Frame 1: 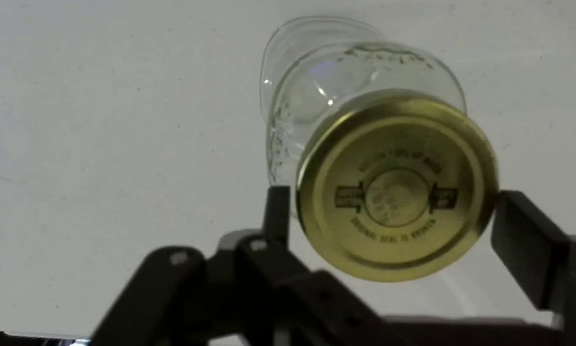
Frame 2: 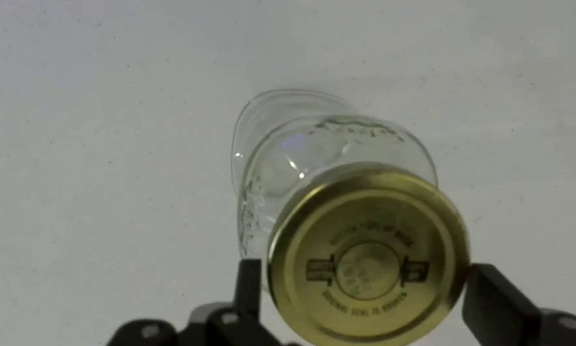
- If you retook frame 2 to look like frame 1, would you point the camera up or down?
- down
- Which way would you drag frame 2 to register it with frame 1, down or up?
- up
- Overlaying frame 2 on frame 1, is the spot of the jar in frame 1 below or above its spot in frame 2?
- above
